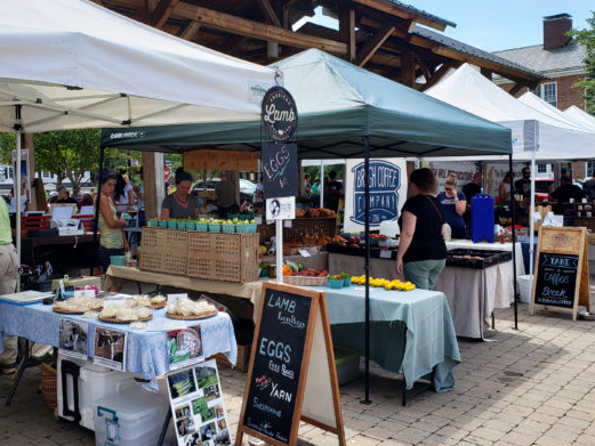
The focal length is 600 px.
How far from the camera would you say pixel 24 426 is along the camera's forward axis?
404 cm

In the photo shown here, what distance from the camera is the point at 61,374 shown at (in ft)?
12.9

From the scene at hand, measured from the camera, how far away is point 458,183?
1464 cm

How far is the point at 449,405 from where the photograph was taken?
4.68 m

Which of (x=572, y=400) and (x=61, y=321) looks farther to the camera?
(x=572, y=400)

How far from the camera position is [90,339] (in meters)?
3.54

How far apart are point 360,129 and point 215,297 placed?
8.30 feet

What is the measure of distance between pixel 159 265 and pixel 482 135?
11.2 ft

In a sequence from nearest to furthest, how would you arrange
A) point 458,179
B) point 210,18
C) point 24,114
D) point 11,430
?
point 11,430
point 24,114
point 210,18
point 458,179

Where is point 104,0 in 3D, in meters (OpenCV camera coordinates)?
(-2.63, -3.03, 7.99)

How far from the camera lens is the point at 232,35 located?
1182cm

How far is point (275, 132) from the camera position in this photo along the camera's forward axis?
14.0 ft

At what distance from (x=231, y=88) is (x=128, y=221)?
25.8 feet

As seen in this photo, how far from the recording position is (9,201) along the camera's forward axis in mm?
9489

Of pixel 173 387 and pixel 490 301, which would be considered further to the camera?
pixel 490 301

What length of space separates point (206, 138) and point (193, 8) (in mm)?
3863

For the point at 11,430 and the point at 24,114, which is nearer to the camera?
the point at 11,430

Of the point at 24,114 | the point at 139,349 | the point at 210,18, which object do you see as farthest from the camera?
the point at 210,18

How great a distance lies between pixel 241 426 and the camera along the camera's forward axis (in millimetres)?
3763

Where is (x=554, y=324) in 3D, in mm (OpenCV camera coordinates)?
(3100, 1226, 7441)

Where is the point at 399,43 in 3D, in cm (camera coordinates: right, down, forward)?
(228, -405, 1358)

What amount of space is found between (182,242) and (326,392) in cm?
220

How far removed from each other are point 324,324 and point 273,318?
0.32 m
